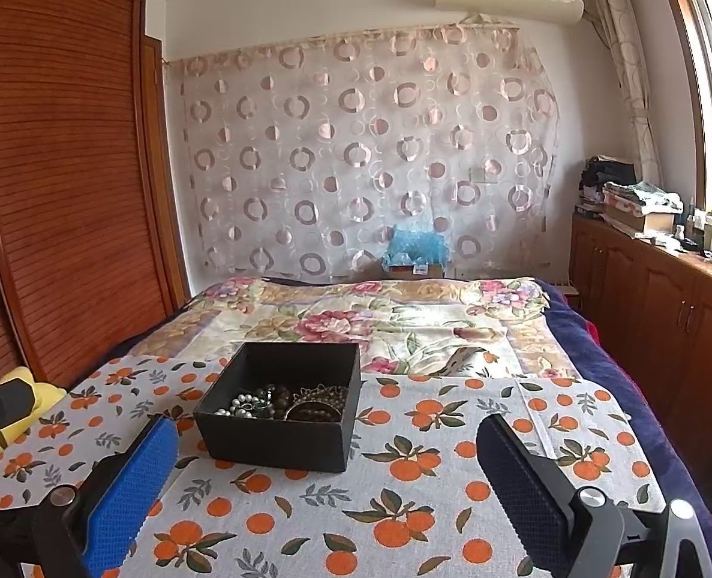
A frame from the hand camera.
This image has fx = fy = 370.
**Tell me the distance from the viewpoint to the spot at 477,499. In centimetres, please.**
I'd say 24.1 centimetres.

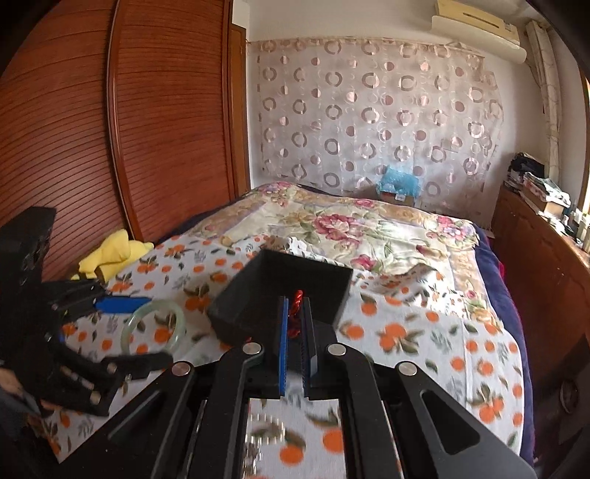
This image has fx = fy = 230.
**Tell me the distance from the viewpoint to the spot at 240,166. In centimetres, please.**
I'd say 215.3 centimetres.

